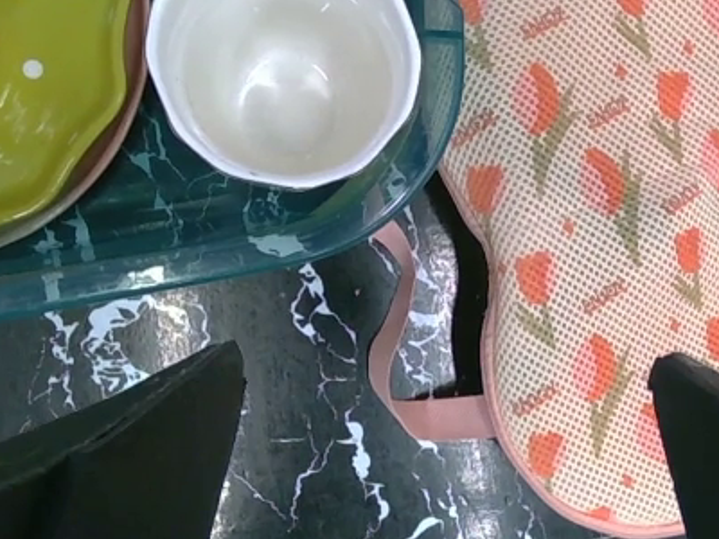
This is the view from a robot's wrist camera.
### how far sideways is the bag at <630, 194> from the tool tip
right by 7.7 centimetres

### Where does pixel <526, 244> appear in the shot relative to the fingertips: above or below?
above

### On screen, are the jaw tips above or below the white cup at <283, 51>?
below

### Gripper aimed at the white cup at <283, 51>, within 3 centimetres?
no

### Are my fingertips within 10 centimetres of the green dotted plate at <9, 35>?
no

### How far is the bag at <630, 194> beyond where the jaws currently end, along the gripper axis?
15.0 centimetres

